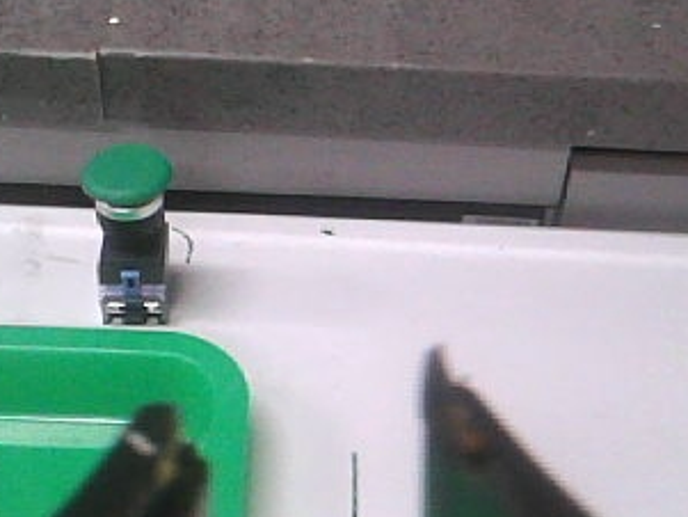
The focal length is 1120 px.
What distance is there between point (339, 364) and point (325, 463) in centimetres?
5.4

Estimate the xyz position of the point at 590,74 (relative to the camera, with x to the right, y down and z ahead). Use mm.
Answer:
(112, -84, 512)

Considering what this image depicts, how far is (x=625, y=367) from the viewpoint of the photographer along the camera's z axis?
506mm

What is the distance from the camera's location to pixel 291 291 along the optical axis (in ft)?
1.75

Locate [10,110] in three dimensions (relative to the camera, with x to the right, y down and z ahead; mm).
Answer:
(-158, -70, 523)

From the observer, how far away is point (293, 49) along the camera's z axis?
0.52m

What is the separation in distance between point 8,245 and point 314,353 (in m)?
0.16

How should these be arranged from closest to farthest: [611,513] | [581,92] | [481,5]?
[611,513]
[581,92]
[481,5]

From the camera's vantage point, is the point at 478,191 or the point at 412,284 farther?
the point at 478,191

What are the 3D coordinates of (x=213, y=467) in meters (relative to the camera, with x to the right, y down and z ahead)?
(-0.048, 0.076, 0.419)

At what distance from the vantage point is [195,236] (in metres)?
0.56

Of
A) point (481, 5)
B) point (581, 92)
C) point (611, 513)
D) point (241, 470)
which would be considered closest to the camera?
point (241, 470)

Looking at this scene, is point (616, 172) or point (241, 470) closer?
point (241, 470)

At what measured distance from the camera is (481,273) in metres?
0.55

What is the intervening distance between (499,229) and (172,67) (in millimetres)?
185

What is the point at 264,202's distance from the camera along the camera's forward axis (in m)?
0.58

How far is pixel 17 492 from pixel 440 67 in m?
0.26

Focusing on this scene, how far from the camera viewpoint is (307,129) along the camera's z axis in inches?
20.92

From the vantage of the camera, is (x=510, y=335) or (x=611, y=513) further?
(x=510, y=335)

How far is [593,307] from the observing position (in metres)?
0.53

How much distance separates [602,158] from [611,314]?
80mm

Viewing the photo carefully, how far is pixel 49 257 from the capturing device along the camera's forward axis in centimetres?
54.1
